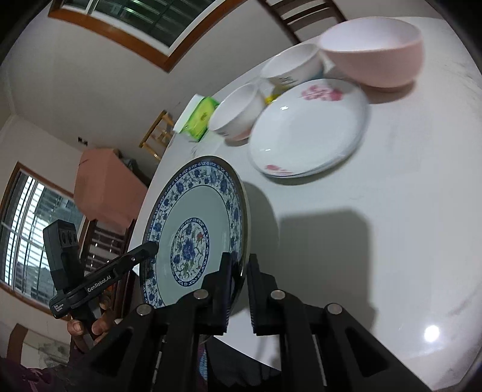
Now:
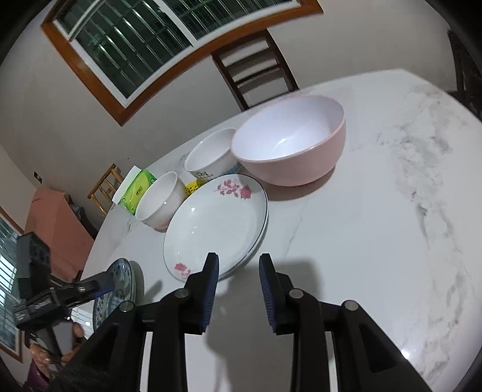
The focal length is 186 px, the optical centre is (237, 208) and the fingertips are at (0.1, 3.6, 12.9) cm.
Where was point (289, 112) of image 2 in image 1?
[366, 27]
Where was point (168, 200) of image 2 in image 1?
[250, 106]
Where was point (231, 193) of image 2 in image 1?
[317, 97]
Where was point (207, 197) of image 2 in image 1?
[291, 102]
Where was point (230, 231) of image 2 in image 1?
[325, 131]
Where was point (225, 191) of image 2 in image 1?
[310, 96]
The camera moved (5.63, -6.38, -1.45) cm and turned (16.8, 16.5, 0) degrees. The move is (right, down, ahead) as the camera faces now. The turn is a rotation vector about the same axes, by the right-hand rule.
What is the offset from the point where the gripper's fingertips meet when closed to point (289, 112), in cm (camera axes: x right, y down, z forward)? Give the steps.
Same point in image 1: (366, 27)
Lens distortion: too large to triangulate
Estimated depth ~ 24.7 cm
Right of the camera ~ 7.8 cm
Down from the camera ~ -14.6 cm
From the fingertips = (right, down, depth) - fingertips = (7.8, -14.6, 24.7) - (0.1, 3.6, 12.9) = (7.7, -18.2, 11.8) cm
Is that point where the fingertips would close? no
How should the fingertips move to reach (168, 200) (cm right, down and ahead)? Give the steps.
Same point in image 1: (250, 106)
Lens distortion: too large to triangulate
Estimated depth ~ 28.6 cm
Right of the camera ~ -11.2 cm
Down from the camera ~ -1.4 cm
From the fingertips = (right, down, depth) - fingertips = (-11.2, -1.4, 28.6) - (0.1, 3.6, 12.9) = (-11.3, -5.0, 15.7) cm
Is that point where the fingertips would close? no
